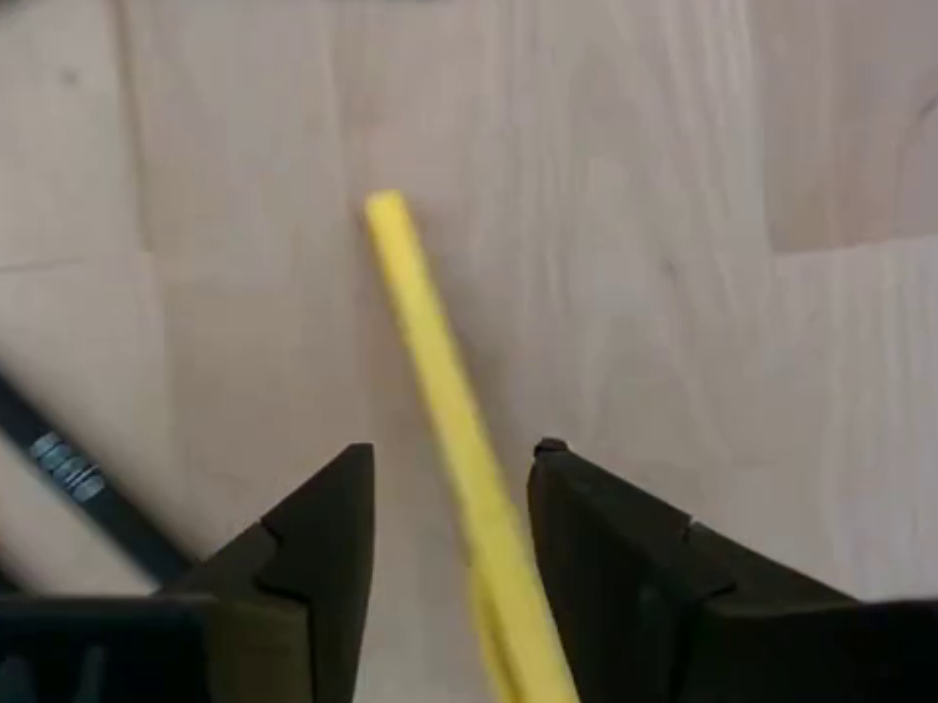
How much reach is still needed along the approach axis to get level with the yellow pen at (440, 424)?
Depth-wise, along the approach, the yellow pen at (440, 424) lies in front of the fingers by 2.7 cm.

